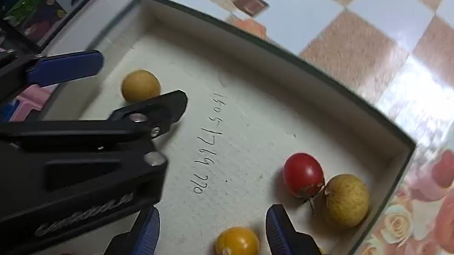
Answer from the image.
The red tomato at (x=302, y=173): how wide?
around 2.0 centimetres
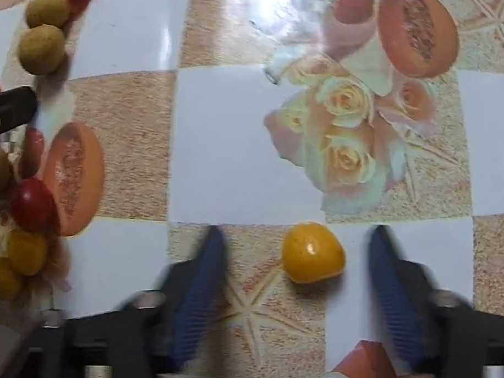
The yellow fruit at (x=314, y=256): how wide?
around 2.1 centimetres
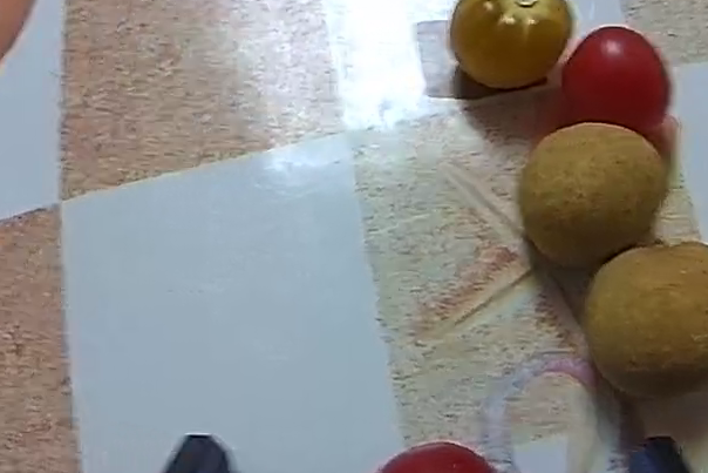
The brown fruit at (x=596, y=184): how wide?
around 2.5 centimetres
